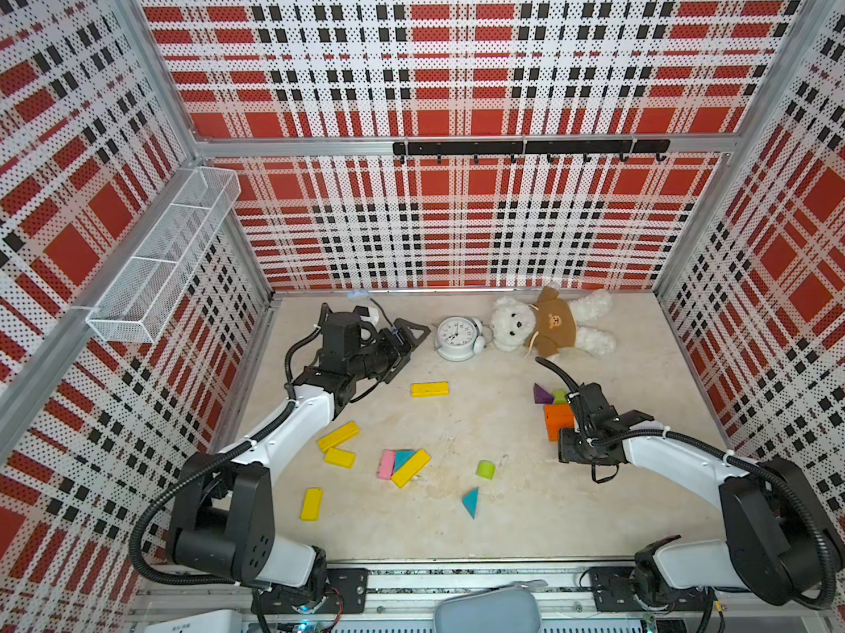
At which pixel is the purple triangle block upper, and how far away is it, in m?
(540, 397), 0.997 m
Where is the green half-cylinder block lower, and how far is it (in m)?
(487, 470), 0.895 m
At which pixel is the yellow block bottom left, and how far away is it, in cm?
(312, 499), 85.0 cm
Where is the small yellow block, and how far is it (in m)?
(338, 458), 0.907 m
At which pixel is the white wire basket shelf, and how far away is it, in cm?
(135, 306), 69.5 cm
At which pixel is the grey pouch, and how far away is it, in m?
(471, 622), 0.692 m
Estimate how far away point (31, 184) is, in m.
0.571
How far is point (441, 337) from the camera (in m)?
1.071
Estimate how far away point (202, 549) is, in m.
0.436
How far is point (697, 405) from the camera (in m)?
1.023
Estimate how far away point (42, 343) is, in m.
0.578
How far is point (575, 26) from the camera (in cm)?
76.0
